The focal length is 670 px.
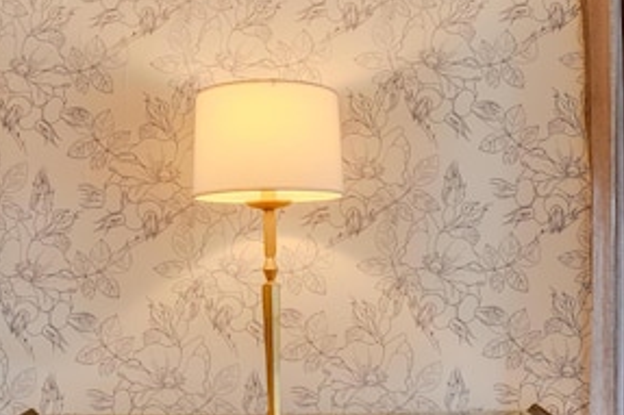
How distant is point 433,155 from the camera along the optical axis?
6.39ft

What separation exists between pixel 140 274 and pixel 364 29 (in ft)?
3.14

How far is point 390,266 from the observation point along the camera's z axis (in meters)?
1.93

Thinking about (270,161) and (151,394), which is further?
(151,394)

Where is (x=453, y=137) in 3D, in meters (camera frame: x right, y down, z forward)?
(0.41, -0.20, 1.95)

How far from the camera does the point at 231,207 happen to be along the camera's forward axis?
1944mm

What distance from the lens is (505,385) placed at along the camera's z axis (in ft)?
6.26

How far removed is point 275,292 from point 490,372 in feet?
2.35

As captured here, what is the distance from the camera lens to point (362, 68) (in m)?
1.95

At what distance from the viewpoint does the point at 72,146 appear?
6.37 ft

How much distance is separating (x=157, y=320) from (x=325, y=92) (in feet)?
2.71

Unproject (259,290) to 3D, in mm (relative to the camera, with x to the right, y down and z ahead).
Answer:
(-154, 245, 1940)

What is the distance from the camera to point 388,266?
1.93 meters

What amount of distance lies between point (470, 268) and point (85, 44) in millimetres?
1287

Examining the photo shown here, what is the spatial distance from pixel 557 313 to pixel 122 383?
128cm

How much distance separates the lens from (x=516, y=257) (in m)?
1.94

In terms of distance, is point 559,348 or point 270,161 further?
point 559,348

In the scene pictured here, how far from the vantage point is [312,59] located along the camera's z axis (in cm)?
196

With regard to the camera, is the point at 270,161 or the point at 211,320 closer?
the point at 270,161

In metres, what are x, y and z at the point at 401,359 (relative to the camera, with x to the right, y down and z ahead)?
(0.26, 0.44, 1.91)

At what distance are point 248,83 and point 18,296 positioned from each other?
97 cm
